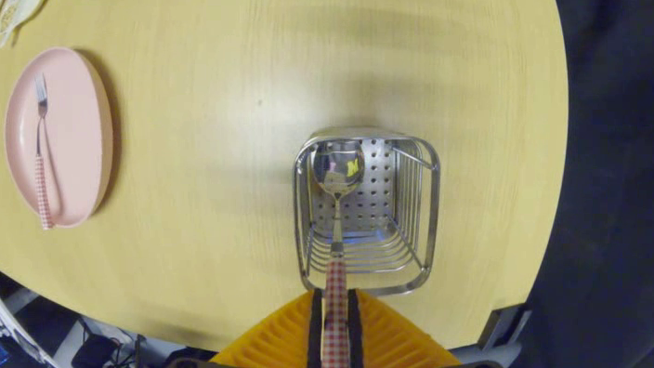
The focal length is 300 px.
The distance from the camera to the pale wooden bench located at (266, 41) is 22.4 cm.
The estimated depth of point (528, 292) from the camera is 29.9 cm.
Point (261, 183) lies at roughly 25.9 cm from the camera.
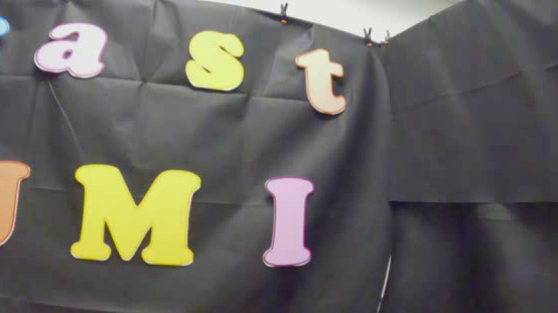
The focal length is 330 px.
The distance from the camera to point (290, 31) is 120.2 cm.
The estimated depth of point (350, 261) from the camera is 104.1 cm.
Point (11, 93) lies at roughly 69.1 cm from the camera.
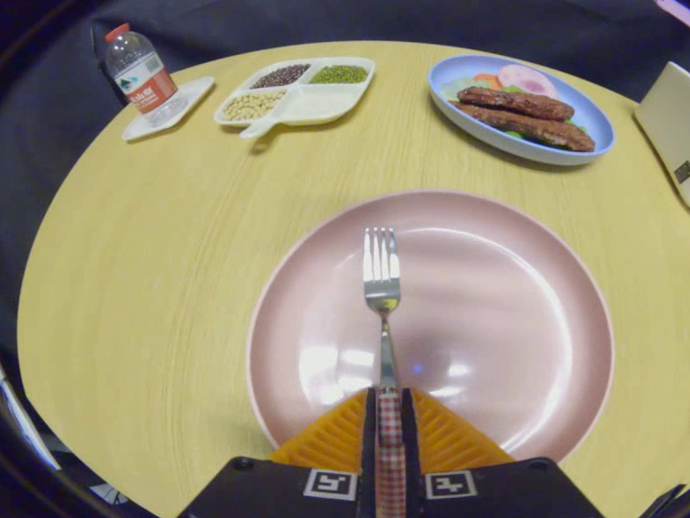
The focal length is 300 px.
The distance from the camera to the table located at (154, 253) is 20.5 cm.
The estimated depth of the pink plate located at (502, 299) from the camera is 15.2 cm.
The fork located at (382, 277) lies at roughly 16.4 cm from the camera.
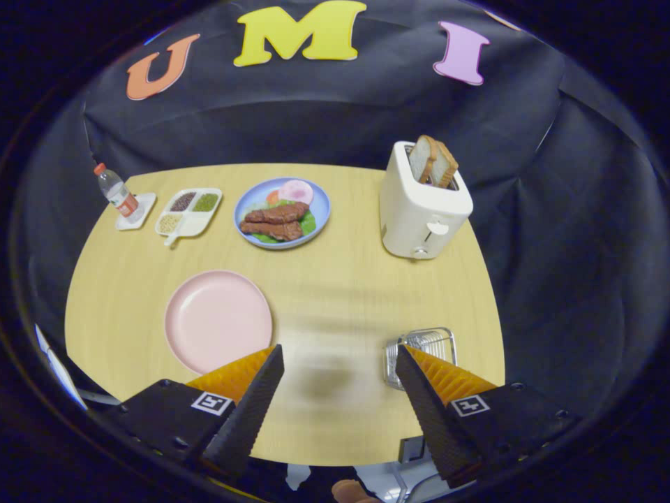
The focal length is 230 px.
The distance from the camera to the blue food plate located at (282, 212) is 42.8 cm.
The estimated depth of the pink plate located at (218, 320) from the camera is 32.4 cm.
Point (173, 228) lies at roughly 41.2 cm from the camera.
